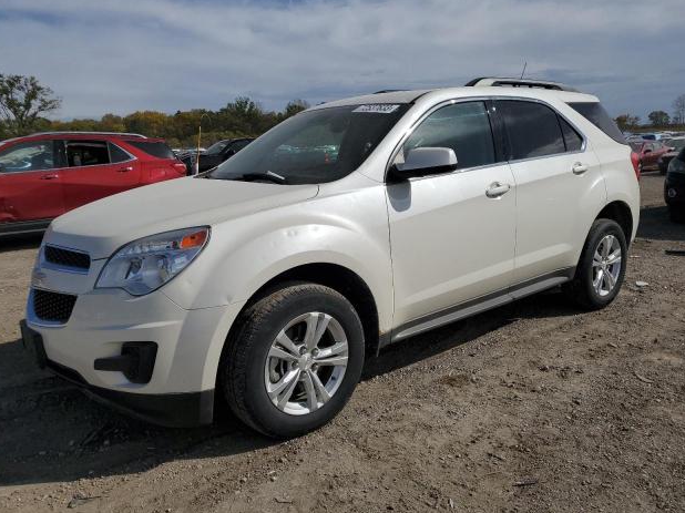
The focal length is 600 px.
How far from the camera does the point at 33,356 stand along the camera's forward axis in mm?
2986

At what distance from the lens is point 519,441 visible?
2986 mm

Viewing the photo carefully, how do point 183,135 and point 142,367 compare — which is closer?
point 142,367

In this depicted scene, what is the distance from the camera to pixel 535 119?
4415mm

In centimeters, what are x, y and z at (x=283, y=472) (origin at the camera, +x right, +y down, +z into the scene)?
(-27, 100, 276)

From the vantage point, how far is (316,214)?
303cm

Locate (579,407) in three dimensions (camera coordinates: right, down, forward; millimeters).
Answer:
(1317, 839, 3330)

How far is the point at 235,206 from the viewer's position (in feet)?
9.62

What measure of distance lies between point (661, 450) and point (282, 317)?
192cm

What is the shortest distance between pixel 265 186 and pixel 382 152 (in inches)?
27.2

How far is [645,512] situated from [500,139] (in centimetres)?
247

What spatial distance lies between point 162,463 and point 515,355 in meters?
2.43

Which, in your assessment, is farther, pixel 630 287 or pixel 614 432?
pixel 630 287

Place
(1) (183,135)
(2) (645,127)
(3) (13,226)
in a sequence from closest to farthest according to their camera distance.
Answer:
(3) (13,226)
(1) (183,135)
(2) (645,127)

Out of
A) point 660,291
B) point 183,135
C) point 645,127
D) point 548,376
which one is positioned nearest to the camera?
point 548,376

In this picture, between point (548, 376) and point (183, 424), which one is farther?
point (548, 376)

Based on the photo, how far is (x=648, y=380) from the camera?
365 centimetres

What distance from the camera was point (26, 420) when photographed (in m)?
3.30

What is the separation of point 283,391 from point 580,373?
1.99 m

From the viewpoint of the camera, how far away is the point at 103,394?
273 cm

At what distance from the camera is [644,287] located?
5682 millimetres

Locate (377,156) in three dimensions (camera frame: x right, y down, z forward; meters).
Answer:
(0.20, -0.56, 3.37)

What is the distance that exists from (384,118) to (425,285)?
1041 millimetres
